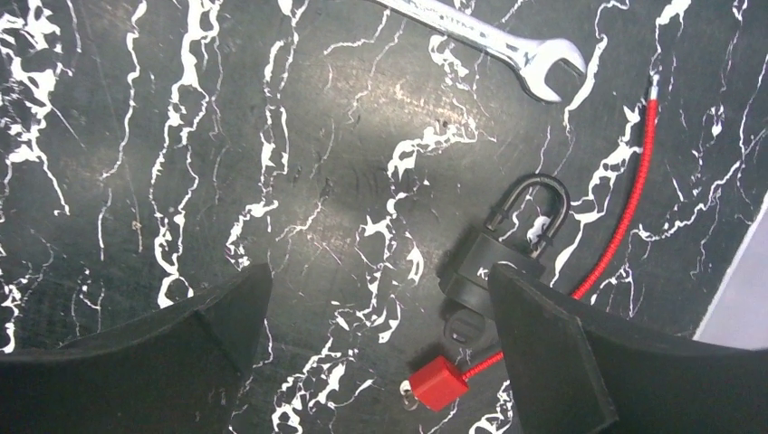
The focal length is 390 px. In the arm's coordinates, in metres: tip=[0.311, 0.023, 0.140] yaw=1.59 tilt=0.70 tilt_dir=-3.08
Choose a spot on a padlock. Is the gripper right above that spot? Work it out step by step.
Padlock: pixel (481, 252)
Spot straight below the gripper: (385, 216)
Offset right in the picture ≈ 0.062 m
Offset up in the picture ≈ -0.020 m
Picture right, in the arm's axes = (cos(yaw), sin(yaw)) = (cos(1.59), sin(1.59)) = (-0.019, 1.000)
Picture up, in the arm's axes = (-sin(yaw), cos(yaw)) = (-1.000, -0.019)
Move = offset right × picture right + offset up × picture up = 0.062 × (-0.019, 1.000) + (-0.020) × (-1.000, -0.019) = (0.019, 0.062) m
Target = tip + move = (0.311, 0.023) + (0.019, 0.062) = (0.330, 0.085) m
Distance to move = √(0.019² + 0.062²) = 0.065 m
Lined up (within 0.02 m)? 0.065 ≥ 0.02, so no
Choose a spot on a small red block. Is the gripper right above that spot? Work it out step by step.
Small red block: pixel (438, 386)
Spot straight below the gripper: (385, 216)
Offset right in the picture ≈ 0.038 m
Offset up in the picture ≈ -0.119 m
Picture right, in the arm's axes = (cos(yaw), sin(yaw)) = (cos(1.59), sin(1.59)) = (-0.019, 1.000)
Picture up, in the arm's axes = (-sin(yaw), cos(yaw)) = (-1.000, -0.019)
Move = offset right × picture right + offset up × picture up = 0.038 × (-0.019, 1.000) + (-0.119) × (-1.000, -0.019) = (0.118, 0.040) m
Target = tip + move = (0.311, 0.023) + (0.118, 0.040) = (0.429, 0.063) m
Distance to move = √(0.118² + 0.040²) = 0.125 m
Lined up (within 0.02 m)? 0.125 ≥ 0.02, so no
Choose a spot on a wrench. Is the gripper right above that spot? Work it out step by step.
Wrench: pixel (529, 54)
Spot straight below the gripper: (385, 216)
Offset right in the picture ≈ 0.091 m
Offset up in the picture ≈ 0.104 m
Picture right, in the arm's axes = (cos(yaw), sin(yaw)) = (cos(1.59), sin(1.59)) = (-0.019, 1.000)
Picture up, in the arm's axes = (-sin(yaw), cos(yaw)) = (-1.000, -0.019)
Move = offset right × picture right + offset up × picture up = 0.091 × (-0.019, 1.000) + 0.104 × (-1.000, -0.019) = (-0.106, 0.089) m
Target = tip + move = (0.311, 0.023) + (-0.106, 0.089) = (0.205, 0.112) m
Distance to move = √((-0.106)² + 0.089²) = 0.138 m
Lined up (within 0.02 m)? 0.138 ≥ 0.02, so no
